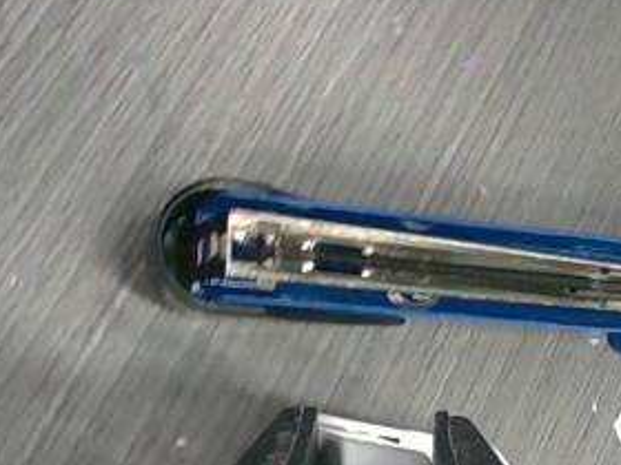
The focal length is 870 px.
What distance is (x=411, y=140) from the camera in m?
0.225

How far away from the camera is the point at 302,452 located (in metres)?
0.118

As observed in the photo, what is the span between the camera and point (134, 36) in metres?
0.199

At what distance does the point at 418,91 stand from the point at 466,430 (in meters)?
0.120

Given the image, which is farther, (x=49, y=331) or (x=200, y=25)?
(x=200, y=25)

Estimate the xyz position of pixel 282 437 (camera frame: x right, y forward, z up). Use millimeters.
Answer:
(-4, 128, -31)

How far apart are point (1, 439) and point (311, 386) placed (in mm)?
70

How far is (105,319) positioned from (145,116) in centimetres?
4.6

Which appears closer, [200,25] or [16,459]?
[16,459]

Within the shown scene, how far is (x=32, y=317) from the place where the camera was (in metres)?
0.184

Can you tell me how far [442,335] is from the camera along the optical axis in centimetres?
22.3

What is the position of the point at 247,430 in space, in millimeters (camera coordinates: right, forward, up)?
(-14, 199, -46)

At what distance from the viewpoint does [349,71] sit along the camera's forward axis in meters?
0.220

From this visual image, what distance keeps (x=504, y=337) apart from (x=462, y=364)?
0.050 ft

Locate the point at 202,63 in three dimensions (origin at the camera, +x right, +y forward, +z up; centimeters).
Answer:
(-2.4, 20.5, 3.8)

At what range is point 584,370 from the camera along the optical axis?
0.241m

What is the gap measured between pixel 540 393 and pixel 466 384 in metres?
0.025

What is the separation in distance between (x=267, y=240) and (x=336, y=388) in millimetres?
50

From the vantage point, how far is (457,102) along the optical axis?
232 millimetres

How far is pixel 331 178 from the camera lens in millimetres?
215
